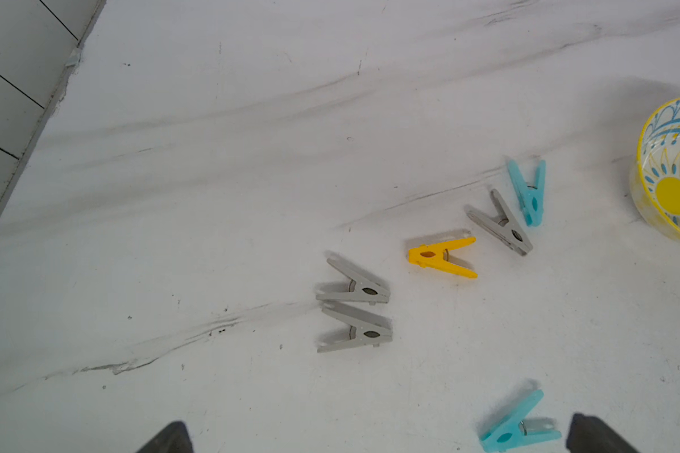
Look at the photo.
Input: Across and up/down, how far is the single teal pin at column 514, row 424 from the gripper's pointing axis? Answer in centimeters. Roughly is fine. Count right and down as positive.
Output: [10, 15]
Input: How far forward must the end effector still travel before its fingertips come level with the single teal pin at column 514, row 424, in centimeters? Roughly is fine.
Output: 11
